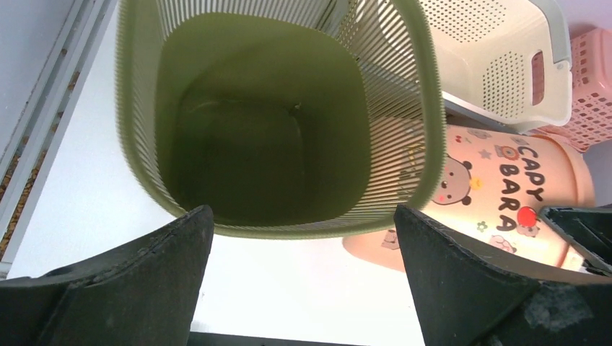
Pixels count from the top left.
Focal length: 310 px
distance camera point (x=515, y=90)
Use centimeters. 59.0 cm
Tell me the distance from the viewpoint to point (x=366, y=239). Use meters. 0.378 m
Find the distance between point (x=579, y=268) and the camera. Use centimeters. 33.2 cm
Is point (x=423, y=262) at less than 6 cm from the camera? No
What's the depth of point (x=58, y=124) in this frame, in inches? 17.3 in
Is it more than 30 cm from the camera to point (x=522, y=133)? Yes
